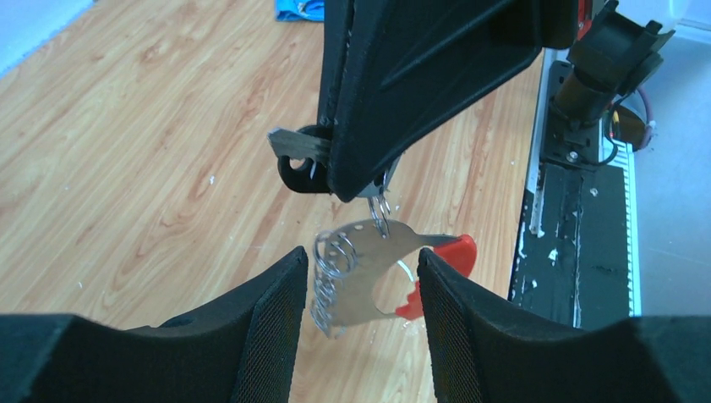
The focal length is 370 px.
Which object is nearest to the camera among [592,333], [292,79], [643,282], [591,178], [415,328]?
[592,333]

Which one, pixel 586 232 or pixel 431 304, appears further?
pixel 586 232

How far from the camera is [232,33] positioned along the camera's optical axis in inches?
22.34

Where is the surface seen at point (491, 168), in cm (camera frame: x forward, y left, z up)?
(45.2, -17.0, 4.2)

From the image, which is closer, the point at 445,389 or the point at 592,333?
the point at 592,333

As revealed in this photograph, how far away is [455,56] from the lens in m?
0.115

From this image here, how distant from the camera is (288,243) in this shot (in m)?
0.392

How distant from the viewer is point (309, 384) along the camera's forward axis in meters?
0.324

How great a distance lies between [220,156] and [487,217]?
0.327 metres

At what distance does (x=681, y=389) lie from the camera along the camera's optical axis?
2.9cm

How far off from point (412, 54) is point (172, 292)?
0.351 m

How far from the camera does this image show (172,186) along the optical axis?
1.391 ft

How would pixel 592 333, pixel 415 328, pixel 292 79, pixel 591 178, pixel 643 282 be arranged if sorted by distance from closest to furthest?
pixel 592 333
pixel 415 328
pixel 643 282
pixel 591 178
pixel 292 79

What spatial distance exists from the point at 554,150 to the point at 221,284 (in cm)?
42.8

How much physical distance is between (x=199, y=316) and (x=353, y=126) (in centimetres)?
6.2

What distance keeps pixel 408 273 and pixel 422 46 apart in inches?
11.90

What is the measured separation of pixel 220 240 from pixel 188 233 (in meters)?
0.037

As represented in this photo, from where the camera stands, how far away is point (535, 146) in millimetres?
472

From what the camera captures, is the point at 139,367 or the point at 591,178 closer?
the point at 139,367

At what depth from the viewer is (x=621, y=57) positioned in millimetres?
380

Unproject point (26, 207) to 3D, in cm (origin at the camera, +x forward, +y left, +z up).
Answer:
(40.6, 36.4, -0.6)

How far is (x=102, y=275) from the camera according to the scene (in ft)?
1.209

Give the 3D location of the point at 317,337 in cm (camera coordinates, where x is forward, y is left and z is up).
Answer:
(34.5, 3.6, -12.9)
